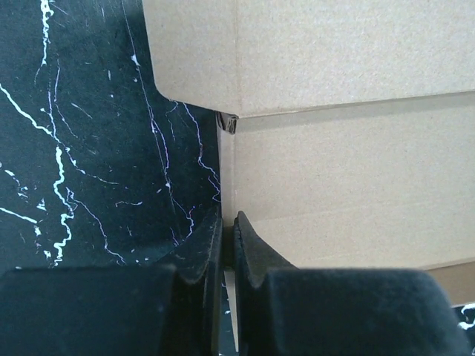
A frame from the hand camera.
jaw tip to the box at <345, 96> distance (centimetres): 7.8
